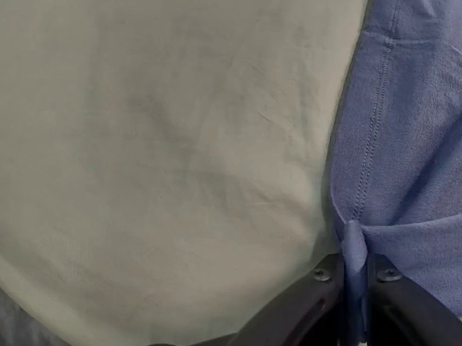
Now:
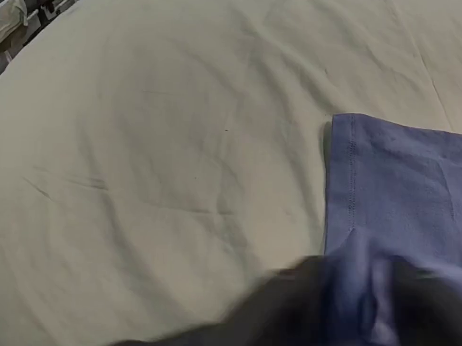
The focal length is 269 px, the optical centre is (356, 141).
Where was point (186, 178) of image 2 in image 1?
out of view
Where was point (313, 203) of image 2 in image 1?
out of view
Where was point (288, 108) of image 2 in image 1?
out of view
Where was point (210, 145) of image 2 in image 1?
out of view
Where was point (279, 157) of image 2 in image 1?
out of view
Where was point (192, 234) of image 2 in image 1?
out of view
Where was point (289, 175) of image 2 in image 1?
out of view
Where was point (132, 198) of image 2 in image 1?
out of view
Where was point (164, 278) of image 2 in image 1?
out of view
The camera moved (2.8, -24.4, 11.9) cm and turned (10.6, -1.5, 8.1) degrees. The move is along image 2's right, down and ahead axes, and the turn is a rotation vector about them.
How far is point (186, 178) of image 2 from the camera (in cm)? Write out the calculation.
Same point in image 1: out of view, so can't triangulate
Depth by eye ≈ 18.0 cm
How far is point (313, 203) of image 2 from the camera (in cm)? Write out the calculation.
Same point in image 1: out of view, so can't triangulate
Depth by eye ≈ 18.5 cm
